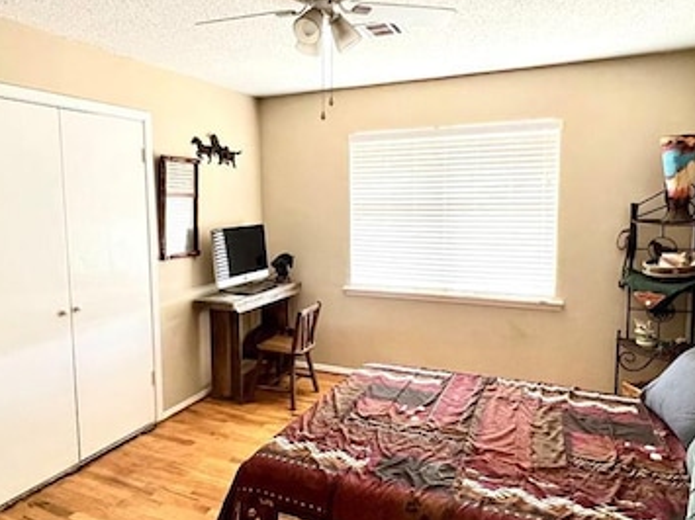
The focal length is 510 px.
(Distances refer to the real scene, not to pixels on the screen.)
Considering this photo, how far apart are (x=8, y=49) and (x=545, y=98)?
3295mm

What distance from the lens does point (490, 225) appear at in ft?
12.7

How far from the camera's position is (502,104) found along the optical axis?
3.70 meters

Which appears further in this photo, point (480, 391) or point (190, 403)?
point (190, 403)

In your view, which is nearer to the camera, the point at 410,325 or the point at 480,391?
the point at 480,391

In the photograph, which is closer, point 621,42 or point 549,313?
point 621,42

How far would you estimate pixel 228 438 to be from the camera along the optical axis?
3.30m

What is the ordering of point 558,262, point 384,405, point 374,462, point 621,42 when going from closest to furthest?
point 374,462, point 384,405, point 621,42, point 558,262

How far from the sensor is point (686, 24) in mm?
2737

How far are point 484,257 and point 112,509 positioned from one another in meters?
2.93

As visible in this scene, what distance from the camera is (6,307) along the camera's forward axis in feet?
8.23

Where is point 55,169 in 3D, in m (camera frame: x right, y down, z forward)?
(-1.60, -0.50, 2.71)

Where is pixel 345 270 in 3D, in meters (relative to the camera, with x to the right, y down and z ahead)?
(-0.02, 0.09, 4.37)

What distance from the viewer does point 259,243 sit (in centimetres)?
427

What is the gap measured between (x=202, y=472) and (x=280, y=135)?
9.17ft

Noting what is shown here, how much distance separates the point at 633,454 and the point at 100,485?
103 inches

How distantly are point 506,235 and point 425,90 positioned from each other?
1269 millimetres

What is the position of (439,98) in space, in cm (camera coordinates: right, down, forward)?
(70, -124, 387)

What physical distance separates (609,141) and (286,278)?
107 inches

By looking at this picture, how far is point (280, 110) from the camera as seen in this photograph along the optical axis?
441cm

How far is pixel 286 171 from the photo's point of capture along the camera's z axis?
4.46 m

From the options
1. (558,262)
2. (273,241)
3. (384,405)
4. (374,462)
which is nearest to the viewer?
(374,462)

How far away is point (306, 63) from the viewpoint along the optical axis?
3.36 metres
